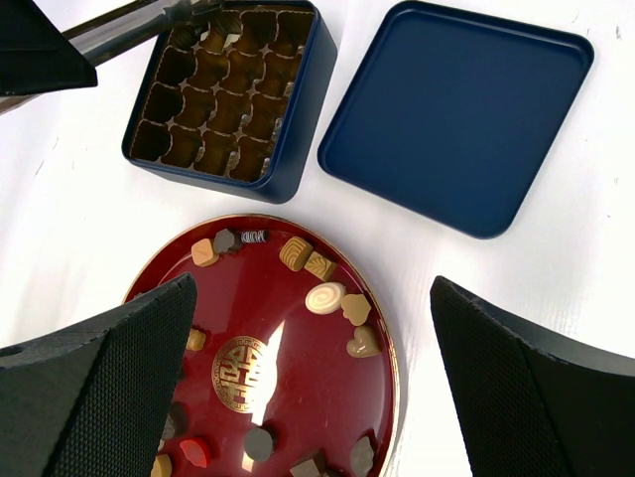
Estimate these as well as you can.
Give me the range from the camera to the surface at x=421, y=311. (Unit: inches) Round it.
13 inches
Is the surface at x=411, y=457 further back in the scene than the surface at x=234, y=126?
no
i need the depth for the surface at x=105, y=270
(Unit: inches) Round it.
18 inches
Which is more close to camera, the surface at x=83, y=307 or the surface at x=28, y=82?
the surface at x=28, y=82
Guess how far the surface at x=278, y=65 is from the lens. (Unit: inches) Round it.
15 inches
